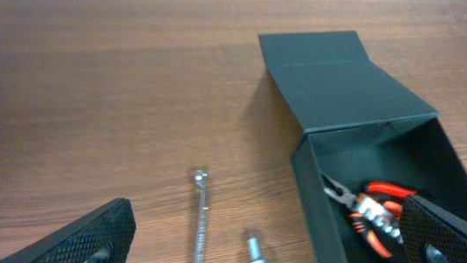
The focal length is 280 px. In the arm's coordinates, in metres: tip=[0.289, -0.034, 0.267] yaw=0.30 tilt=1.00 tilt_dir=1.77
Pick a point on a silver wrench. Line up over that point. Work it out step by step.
Silver wrench: pixel (201, 176)
Going straight down, the gripper lands at: (231, 261)
Gap right in the picture ≈ -0.047 m
Gap up in the picture ≈ 0.099 m
Picture right, in the arm's axes = (cos(yaw), sin(yaw)) = (cos(0.30), sin(0.30)) = (0.955, 0.296)
Picture up, in the arm's axes = (-sin(yaw), cos(yaw)) = (-0.296, 0.955)
Move = gap right × picture right + gap up × picture up = -0.047 × (0.955, 0.296) + 0.099 × (-0.296, 0.955) = (-0.074, 0.081) m
New position = tip + move = (0.289, -0.034) + (-0.074, 0.081) = (0.215, 0.047) m
Length of the move = √((-0.074)² + 0.081²) = 0.110 m
Lined up already (within 0.02 m)? 0.110 ≥ 0.02, so no
